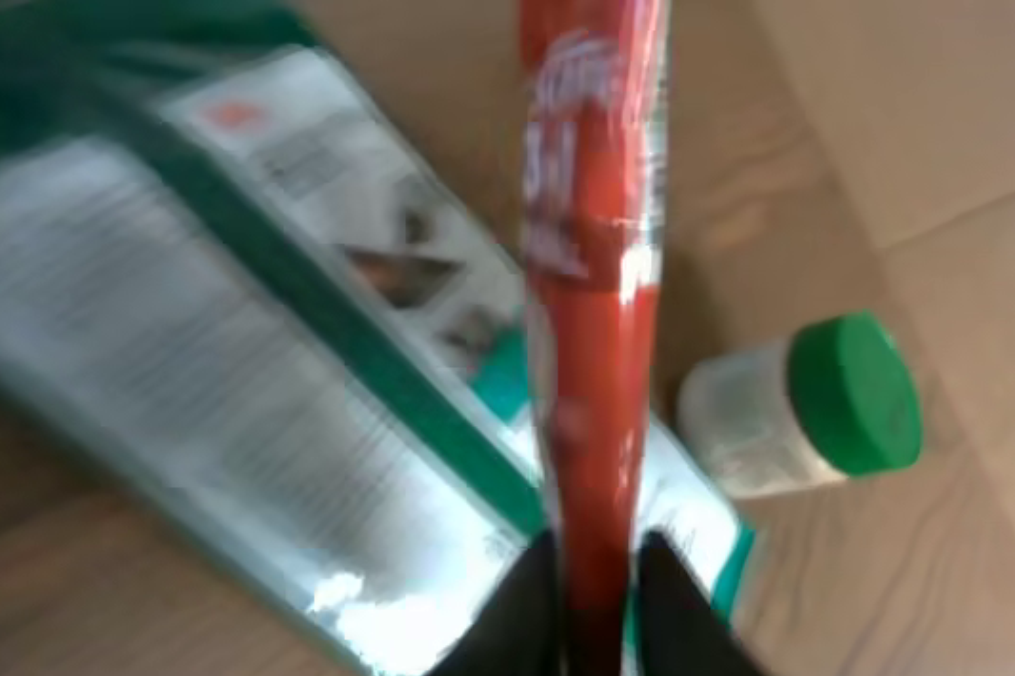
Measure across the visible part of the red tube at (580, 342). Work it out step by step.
True size ~ 1.3 cm
Edges: (534, 342), (654, 342)
Size in pixels = 654 - 534 = 120 px
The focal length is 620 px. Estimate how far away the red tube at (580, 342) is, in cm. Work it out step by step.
Depth = focal length * true size / size in pixels = 620 * 1.3 / 120 = 6.7 cm
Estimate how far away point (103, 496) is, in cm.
13.6
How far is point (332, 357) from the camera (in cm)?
17.3
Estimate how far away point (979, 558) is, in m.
0.484
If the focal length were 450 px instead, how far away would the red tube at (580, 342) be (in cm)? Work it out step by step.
Depth = focal length * true size / size in pixels = 450 * 1.3 / 120 = 4.9 cm
